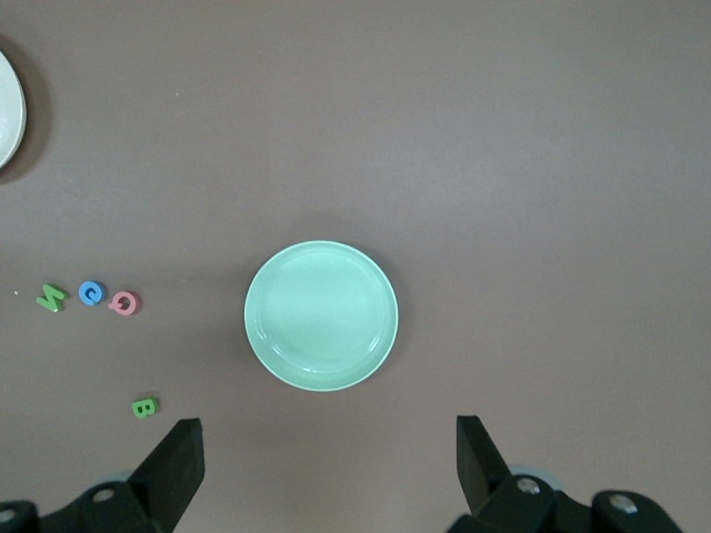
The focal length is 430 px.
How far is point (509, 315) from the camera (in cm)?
57.0
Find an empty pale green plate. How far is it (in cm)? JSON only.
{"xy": [321, 317], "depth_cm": 57.6}
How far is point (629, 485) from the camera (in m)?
0.593
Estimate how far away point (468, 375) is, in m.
0.581
